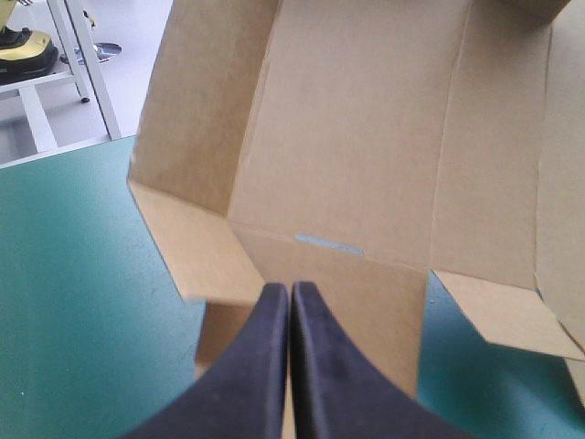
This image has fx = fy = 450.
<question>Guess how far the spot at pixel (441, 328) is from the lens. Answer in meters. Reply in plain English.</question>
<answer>It's roughly 0.422 m from the lens.</answer>
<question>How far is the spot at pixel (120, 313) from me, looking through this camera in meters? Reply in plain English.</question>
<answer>Estimated at 0.462 m.</answer>
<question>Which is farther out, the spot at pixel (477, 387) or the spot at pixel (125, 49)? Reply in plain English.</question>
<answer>Probably the spot at pixel (125, 49).</answer>
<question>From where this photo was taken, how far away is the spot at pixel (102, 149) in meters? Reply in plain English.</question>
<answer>It's roughly 0.726 m from the lens.</answer>
